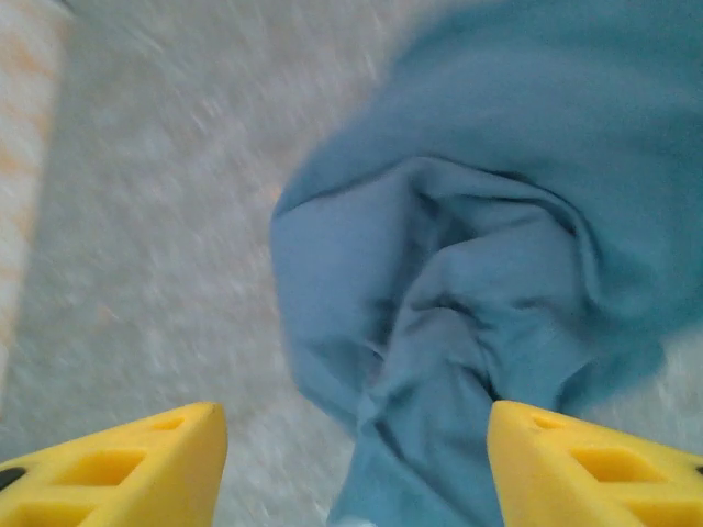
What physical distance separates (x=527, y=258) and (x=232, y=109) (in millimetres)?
309

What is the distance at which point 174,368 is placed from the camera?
1.299ft

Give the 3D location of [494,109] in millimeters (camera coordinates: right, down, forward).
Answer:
(92, -100, 282)

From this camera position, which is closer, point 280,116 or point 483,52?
point 483,52

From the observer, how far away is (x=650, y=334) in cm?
23.4

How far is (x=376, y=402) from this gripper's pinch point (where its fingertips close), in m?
0.166

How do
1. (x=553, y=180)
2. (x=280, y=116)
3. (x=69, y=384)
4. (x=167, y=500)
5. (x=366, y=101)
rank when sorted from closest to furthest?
(x=167, y=500) < (x=553, y=180) < (x=366, y=101) < (x=280, y=116) < (x=69, y=384)

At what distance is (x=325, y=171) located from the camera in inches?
12.45

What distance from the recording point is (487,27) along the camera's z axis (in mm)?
306

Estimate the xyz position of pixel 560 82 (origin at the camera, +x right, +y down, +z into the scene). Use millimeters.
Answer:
(131, -113, 273)

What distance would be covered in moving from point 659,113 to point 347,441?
290 millimetres

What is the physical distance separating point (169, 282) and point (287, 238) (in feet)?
0.572

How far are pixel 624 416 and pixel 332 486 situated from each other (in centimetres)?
19.8

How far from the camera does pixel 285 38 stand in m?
0.395

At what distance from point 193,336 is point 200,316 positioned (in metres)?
0.019

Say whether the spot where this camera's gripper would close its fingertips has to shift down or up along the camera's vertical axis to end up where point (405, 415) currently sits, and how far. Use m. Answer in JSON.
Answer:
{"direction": "down", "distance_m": 0.056}

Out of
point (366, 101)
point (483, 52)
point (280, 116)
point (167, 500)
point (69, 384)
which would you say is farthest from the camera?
point (69, 384)

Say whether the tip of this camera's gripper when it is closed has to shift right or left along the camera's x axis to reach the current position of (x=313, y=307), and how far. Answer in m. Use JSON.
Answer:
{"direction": "left", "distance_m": 0.029}

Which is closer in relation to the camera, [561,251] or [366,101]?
[561,251]

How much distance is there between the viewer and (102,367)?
17.36 inches

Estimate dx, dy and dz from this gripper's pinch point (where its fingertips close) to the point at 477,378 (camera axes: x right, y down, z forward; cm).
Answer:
(6.9, 3.3, 15.3)

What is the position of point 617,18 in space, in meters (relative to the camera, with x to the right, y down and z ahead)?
(0.166, -0.154, 0.270)

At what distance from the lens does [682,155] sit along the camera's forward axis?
0.781ft

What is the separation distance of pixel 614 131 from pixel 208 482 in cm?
27.7

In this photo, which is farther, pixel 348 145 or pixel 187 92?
pixel 187 92

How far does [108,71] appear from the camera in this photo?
51.5 centimetres

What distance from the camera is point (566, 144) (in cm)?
26.2
